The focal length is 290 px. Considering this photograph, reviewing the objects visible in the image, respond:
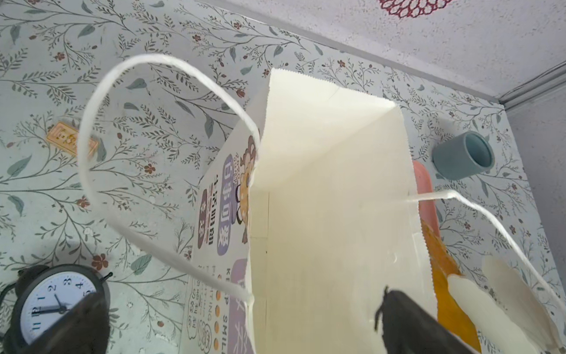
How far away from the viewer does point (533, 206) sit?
29.31 inches

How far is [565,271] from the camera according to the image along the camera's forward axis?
748 millimetres

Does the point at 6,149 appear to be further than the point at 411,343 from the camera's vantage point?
Yes

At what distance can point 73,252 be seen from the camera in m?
0.34

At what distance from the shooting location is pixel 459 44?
703 millimetres

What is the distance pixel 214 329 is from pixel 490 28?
77.3cm

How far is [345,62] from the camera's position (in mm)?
638

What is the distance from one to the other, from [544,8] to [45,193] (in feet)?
3.05

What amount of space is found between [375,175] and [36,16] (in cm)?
53.2

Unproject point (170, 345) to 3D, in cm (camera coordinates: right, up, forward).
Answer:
(-13.8, -18.9, 36.3)

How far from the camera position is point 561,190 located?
2.515 feet

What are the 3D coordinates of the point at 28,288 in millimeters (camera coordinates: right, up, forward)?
(-264, -108, 286)

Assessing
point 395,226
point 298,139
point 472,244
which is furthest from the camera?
point 472,244

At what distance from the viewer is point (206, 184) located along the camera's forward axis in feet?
1.29

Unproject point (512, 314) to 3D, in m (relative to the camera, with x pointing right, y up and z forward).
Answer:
(0.247, -0.136, 0.368)

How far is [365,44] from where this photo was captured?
0.69 metres

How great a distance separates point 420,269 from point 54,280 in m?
0.35

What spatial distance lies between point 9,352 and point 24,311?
0.04 metres

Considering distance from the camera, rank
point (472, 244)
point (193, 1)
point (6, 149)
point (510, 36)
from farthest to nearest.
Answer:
point (510, 36), point (472, 244), point (193, 1), point (6, 149)

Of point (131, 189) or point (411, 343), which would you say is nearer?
point (411, 343)

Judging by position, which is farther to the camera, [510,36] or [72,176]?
[510,36]

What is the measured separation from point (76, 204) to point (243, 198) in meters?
0.26

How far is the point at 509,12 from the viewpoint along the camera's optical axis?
62.2 centimetres
